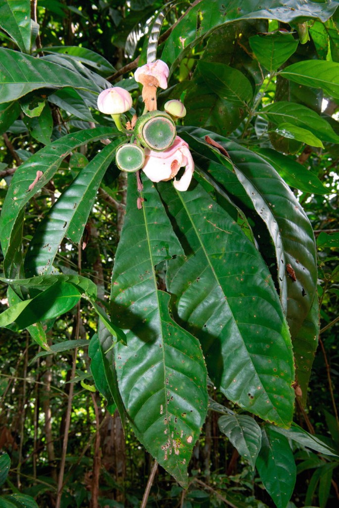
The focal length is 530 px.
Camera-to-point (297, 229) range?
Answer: around 56.0 cm
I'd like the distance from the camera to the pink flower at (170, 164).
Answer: around 57.8 cm
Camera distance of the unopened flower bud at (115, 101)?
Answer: around 57.8 cm
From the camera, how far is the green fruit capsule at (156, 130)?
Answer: around 54.5 cm
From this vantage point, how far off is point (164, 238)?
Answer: around 59.6 cm
